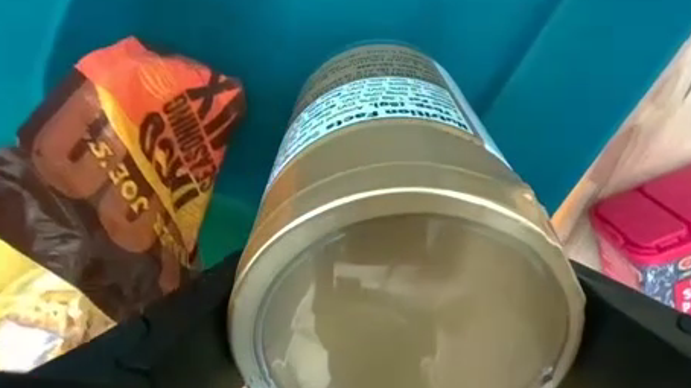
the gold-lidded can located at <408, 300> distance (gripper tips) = 1.2 inches
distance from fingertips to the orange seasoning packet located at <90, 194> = 2.7 inches
